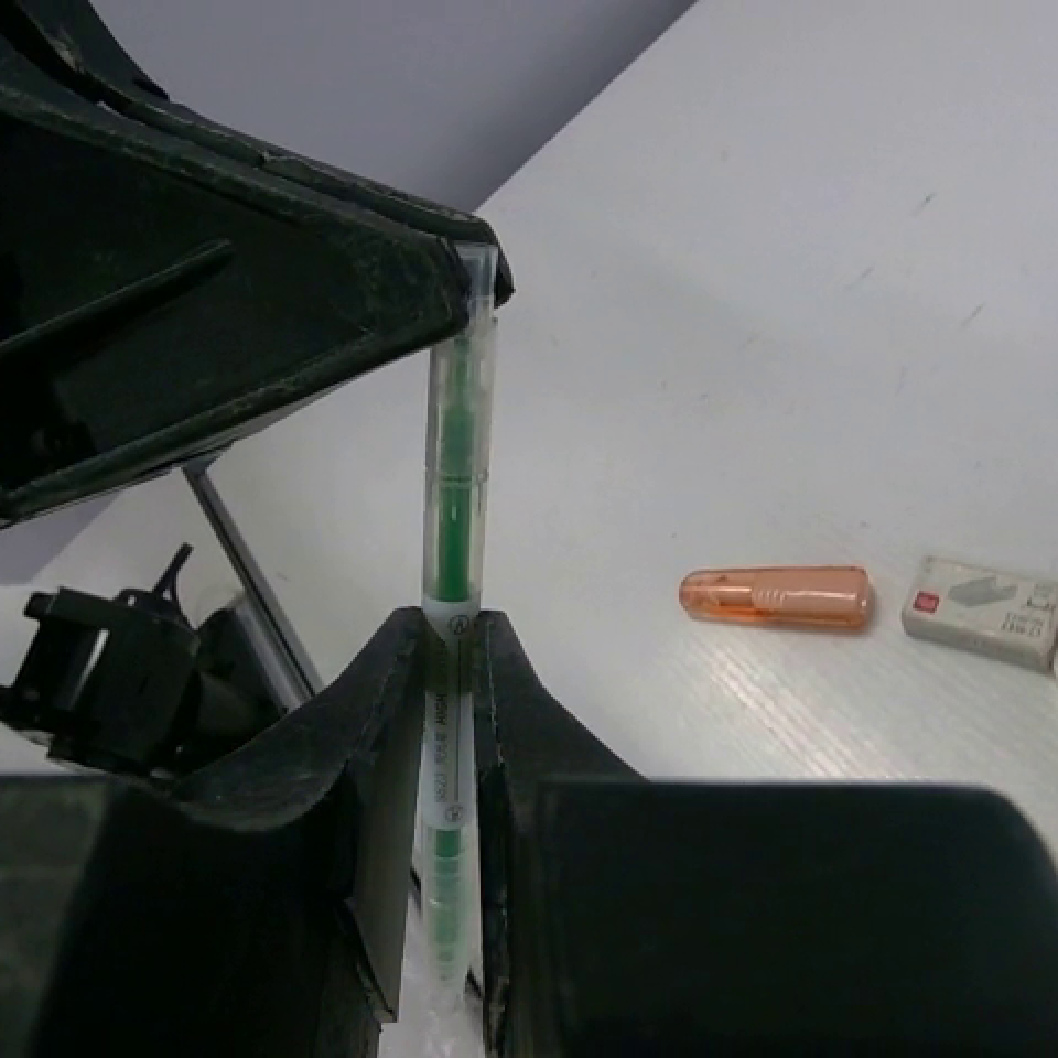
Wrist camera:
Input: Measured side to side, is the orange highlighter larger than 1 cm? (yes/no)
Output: yes
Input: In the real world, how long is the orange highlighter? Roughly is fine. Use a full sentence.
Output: The actual length of the orange highlighter is close to 8 cm.
